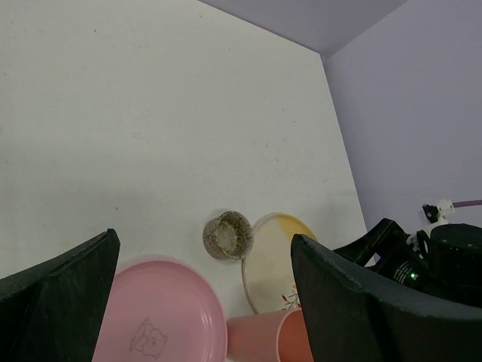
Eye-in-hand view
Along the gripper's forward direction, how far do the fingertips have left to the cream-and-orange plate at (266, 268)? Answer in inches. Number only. 6.9
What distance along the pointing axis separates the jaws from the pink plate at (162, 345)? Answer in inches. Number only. 1.4
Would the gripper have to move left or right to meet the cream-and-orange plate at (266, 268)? right
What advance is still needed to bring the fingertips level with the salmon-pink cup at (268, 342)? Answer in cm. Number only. 2.9
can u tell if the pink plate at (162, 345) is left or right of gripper left
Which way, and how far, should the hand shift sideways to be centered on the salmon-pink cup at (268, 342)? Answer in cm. right 6.5
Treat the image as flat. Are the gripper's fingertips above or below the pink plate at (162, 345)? above
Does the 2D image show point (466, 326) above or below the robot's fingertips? below
